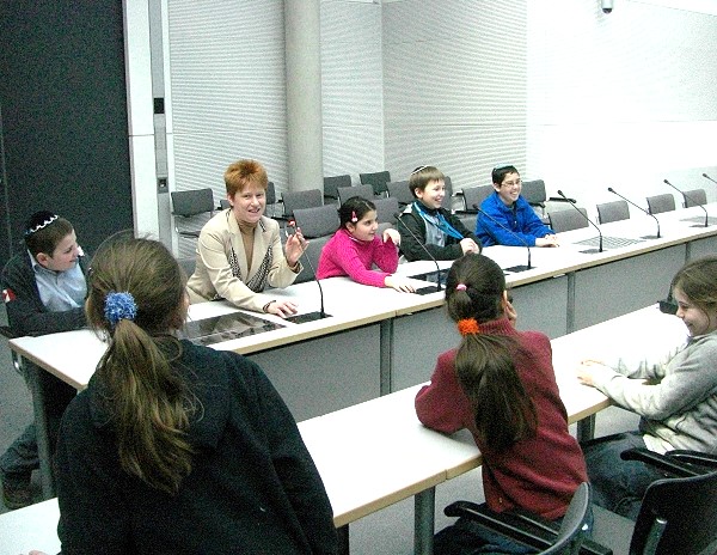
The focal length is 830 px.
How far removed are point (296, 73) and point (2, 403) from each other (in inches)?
185

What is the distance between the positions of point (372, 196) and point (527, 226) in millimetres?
2696

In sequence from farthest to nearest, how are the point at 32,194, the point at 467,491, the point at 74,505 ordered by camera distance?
the point at 32,194 → the point at 467,491 → the point at 74,505

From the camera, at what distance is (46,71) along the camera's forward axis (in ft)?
22.4

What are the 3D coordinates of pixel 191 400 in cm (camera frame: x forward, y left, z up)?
(137, 28, -20)

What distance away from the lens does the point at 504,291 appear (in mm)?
2256

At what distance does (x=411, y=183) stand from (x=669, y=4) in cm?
610

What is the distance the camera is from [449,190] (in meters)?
8.55

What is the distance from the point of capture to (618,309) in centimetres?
516

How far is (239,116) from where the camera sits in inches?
321

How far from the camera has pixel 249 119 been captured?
27.1 feet

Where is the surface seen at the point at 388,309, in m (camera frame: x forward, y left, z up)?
(3.63, -0.13, -0.14)

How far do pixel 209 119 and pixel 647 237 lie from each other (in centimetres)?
427

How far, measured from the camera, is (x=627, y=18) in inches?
349

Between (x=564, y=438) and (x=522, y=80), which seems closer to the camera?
(x=564, y=438)

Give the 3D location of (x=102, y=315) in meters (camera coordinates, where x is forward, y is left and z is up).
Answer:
(1.40, 0.43, -0.06)

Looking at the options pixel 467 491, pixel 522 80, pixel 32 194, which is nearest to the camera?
pixel 467 491

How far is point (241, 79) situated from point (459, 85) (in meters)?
2.33

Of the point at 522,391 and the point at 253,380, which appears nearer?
the point at 253,380

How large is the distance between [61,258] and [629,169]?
735cm

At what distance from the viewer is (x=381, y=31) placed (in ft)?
31.1

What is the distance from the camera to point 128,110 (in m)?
7.28
